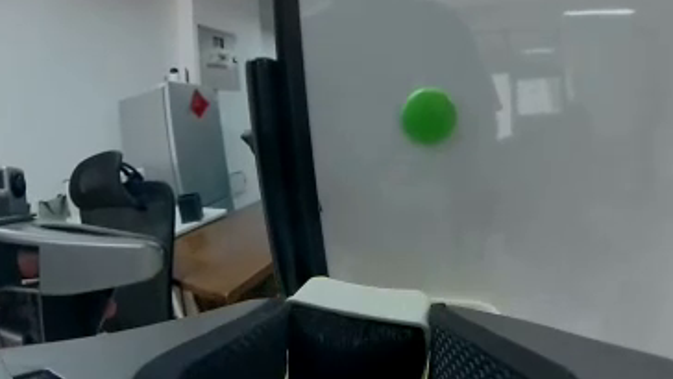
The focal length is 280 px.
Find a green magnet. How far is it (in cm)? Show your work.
Pixel: (428, 119)
Opposite edges: (428, 87), (428, 145)
Apparent size = 145 - 87 = 58 px
Actual size: about 3.6 cm
Depth = focal length * actual size / apparent size = 280 * 3.6 / 58 = 17.4 cm
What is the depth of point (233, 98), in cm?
315.2
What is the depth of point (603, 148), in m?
0.139
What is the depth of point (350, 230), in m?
0.203
